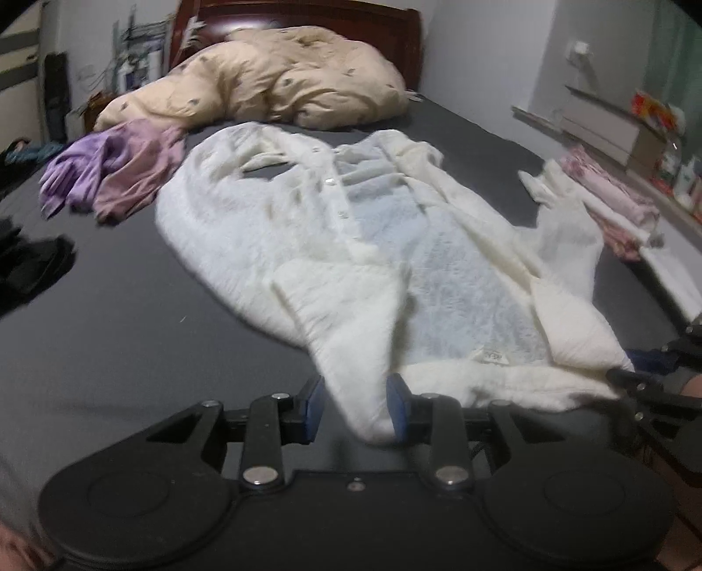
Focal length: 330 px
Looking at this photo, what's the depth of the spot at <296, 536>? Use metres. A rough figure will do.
0.04 metres
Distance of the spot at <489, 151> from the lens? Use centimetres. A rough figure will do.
83 centimetres
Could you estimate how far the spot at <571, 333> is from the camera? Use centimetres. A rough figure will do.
23 centimetres
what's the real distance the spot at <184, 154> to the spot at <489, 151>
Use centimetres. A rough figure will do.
80 centimetres
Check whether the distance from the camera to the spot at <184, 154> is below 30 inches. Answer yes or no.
Yes
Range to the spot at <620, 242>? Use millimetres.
472 millimetres
